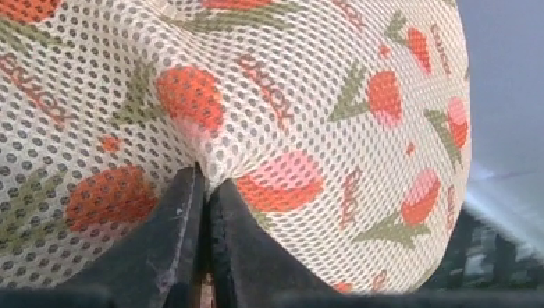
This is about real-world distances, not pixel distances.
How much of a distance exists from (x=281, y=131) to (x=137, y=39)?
4.5 centimetres

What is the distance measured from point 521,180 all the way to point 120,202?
43.6 cm

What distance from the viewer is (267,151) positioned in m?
0.156

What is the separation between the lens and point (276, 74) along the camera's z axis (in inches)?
6.39

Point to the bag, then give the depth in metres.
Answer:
(53, 48), 0.140 metres

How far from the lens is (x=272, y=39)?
0.167m

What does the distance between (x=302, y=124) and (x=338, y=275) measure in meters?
0.053

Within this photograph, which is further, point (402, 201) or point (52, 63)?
point (402, 201)

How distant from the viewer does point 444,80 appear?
232 mm

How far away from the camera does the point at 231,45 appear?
0.160 meters

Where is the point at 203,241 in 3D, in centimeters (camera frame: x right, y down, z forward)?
(-1.1, 1.4, 9.5)

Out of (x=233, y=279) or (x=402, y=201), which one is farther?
(x=402, y=201)

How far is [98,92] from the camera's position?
14.1 cm

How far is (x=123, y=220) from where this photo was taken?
0.452ft

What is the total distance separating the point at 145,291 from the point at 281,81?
0.319ft

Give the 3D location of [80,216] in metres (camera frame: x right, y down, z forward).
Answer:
(-0.043, 0.014, 0.133)

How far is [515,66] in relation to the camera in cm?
37.4

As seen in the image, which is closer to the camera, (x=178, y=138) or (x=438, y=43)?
(x=178, y=138)
